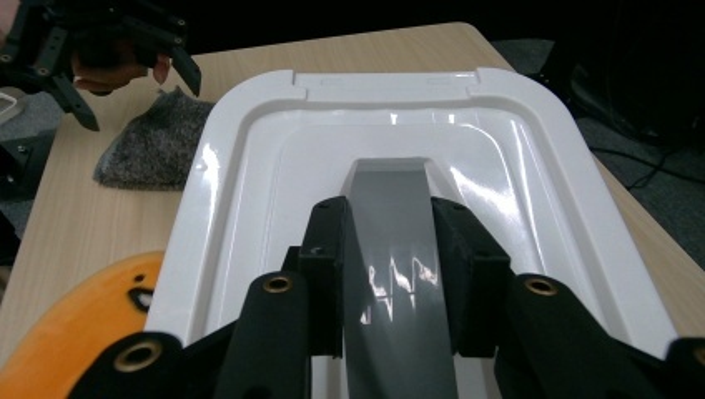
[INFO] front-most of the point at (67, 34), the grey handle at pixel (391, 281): The grey handle at pixel (391, 281).
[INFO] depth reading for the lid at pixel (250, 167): 0.161 meters.
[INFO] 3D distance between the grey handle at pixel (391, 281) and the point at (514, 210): 0.086 meters.
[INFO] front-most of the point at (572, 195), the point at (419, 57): The point at (572, 195).
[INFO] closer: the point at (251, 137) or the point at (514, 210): The point at (514, 210).
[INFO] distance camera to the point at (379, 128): 0.173 meters.
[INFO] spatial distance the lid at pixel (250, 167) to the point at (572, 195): 0.129 meters.
